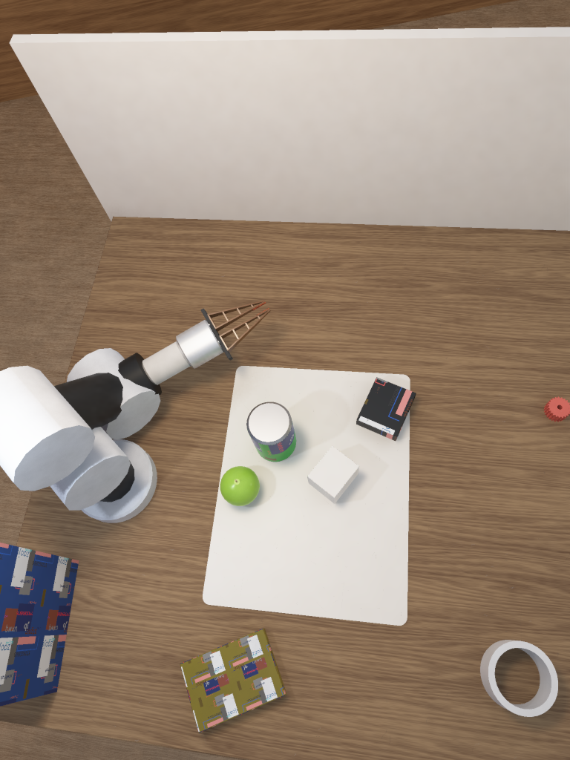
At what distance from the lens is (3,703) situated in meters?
0.718

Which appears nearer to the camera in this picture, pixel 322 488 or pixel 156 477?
pixel 322 488

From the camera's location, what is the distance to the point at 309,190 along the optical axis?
3.568ft

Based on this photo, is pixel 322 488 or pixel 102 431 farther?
pixel 322 488

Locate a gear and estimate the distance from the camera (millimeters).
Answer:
[557,409], 941 millimeters

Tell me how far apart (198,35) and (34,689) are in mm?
996

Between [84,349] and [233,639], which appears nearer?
[233,639]

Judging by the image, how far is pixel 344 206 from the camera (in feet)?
3.673

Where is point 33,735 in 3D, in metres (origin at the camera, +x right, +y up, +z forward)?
(-0.756, -1.069, 1.648)

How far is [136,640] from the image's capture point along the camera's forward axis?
87.5 cm

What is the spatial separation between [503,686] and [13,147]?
9.677 ft

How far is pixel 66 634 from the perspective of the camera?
0.886 m

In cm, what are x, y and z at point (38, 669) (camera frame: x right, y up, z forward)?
(-36.1, -42.3, 80.2)

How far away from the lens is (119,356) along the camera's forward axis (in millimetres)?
955

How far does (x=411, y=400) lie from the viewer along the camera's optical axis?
3.162 feet

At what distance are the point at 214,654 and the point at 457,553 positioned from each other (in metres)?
0.413

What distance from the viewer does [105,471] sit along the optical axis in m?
0.793

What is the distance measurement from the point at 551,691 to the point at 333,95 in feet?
3.098
